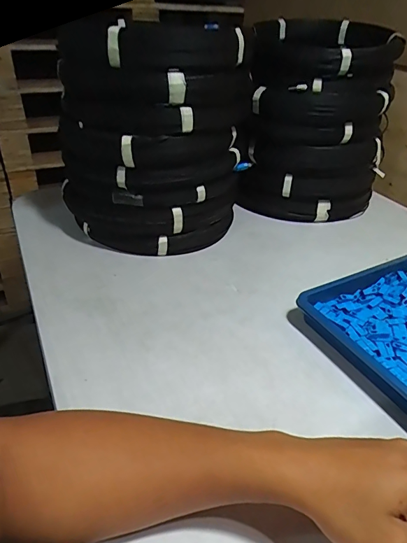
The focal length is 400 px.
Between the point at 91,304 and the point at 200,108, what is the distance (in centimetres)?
29.6

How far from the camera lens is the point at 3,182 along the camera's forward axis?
1258mm

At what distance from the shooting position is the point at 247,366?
0.468 meters

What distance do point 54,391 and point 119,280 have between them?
0.203m

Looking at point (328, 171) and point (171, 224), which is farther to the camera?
point (328, 171)

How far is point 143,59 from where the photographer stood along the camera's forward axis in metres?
0.564

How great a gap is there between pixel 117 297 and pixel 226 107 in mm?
305

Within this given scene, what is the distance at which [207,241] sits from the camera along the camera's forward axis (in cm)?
67.3

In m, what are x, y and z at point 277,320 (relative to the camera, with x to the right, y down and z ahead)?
(0.100, 0.065, 0.539)

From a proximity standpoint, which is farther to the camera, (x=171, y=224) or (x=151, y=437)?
(x=171, y=224)

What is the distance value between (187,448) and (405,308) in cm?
38.9

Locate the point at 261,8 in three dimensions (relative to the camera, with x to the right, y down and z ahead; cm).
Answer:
(18.9, -85.1, 130.6)

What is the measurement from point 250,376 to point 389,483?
0.663ft

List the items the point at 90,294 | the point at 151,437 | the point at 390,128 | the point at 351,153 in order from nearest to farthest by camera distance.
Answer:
the point at 151,437, the point at 90,294, the point at 351,153, the point at 390,128

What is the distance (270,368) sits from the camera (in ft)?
1.551

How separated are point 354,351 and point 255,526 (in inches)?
9.33

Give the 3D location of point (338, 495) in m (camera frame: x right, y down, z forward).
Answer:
(0.090, 0.149, 0.268)

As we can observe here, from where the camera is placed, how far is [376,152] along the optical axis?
73.5 cm

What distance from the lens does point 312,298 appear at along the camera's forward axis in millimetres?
533

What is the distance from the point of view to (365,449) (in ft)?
0.962

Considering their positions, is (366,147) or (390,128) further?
(390,128)

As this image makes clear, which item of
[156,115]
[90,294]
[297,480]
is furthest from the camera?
[90,294]

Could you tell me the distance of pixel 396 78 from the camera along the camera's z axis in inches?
34.68
